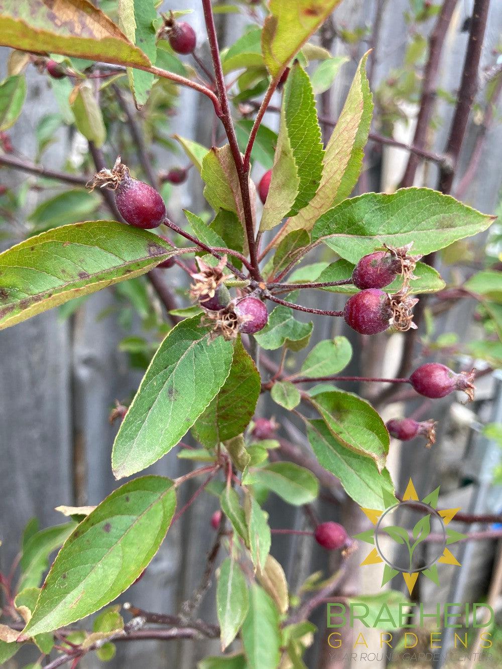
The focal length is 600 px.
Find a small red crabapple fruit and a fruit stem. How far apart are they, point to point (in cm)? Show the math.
Small red crabapple fruit: at (132, 196), depth ≈ 12.4 cm
Fruit stem: at (302, 307), depth ≈ 13.2 cm
Offset in the image plane ≈ 4.2 cm
Depth offset = 13.2 - 12.4 = 0.8 cm
Distance = √(offset in the image plane² + depth offset²) = √(4.2² + 0.8²) = 4.3 cm
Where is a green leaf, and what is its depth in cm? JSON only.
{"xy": [397, 223], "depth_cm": 13.8}
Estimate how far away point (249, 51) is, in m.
0.197
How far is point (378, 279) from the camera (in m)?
0.126
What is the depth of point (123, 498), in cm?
15.6
